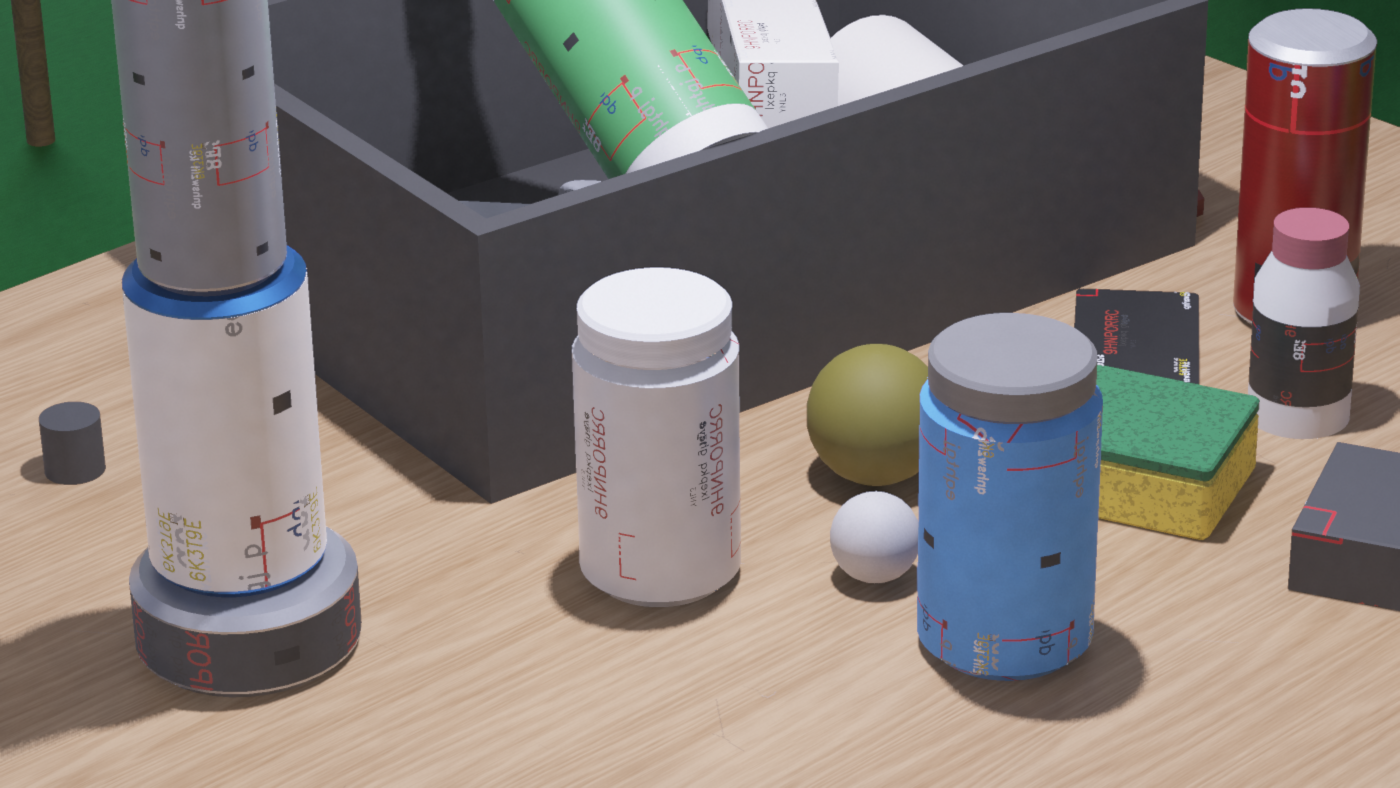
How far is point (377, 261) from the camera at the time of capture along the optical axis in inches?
59.44

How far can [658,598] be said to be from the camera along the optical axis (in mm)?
1412

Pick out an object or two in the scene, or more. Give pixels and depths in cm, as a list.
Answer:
- card (1142, 330): 161.1 cm

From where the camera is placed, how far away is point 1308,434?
1.526 meters

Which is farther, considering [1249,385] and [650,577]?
[1249,385]

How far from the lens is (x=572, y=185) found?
1736 millimetres

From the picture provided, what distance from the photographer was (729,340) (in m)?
1.393

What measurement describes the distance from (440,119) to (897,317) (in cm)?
26.0

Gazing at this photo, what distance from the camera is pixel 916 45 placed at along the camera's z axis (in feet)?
5.552

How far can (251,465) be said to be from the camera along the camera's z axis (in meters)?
1.337

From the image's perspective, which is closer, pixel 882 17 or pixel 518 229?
pixel 518 229

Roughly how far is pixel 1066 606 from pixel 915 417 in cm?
13.8

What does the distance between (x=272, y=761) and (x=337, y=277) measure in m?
0.277

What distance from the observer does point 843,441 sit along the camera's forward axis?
1.470 m

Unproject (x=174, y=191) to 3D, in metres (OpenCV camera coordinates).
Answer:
(-0.182, -0.070, 1.287)

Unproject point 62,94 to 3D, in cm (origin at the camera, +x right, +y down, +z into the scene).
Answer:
(-64.0, -30.1, 373.4)

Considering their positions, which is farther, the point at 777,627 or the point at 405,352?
the point at 405,352

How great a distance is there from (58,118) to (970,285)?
2.220 metres
